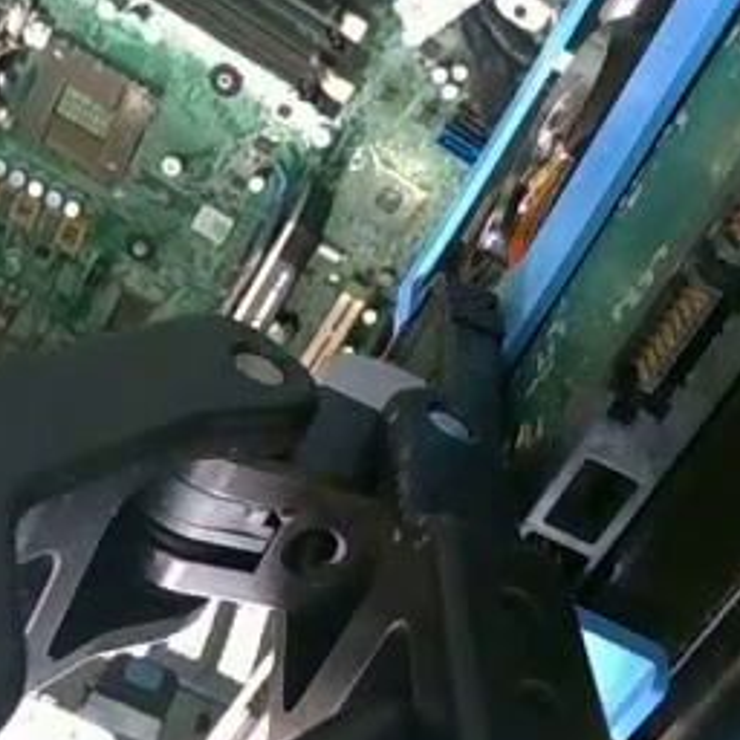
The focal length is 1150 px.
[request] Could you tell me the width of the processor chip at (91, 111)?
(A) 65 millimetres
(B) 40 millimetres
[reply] B
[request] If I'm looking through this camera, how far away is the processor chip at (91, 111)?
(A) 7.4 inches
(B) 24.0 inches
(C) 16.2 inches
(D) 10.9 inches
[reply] C
